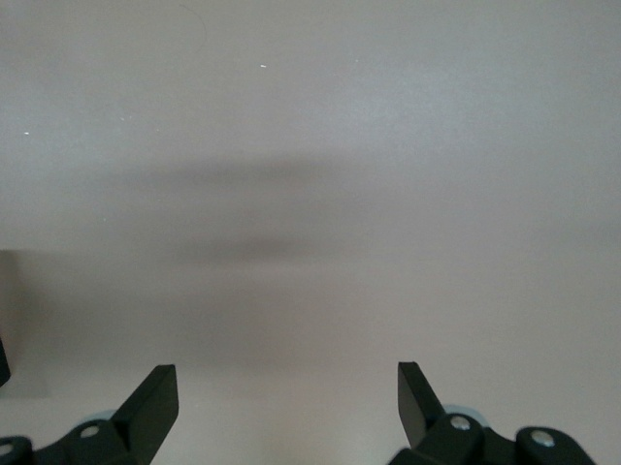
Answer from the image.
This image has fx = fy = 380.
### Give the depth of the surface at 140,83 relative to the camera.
480 millimeters

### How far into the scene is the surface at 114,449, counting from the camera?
95 millimeters

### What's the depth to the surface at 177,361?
581 millimeters

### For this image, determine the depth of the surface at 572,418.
556 millimeters

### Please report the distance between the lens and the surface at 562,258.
497 millimeters

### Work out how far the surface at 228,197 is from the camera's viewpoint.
509 millimeters

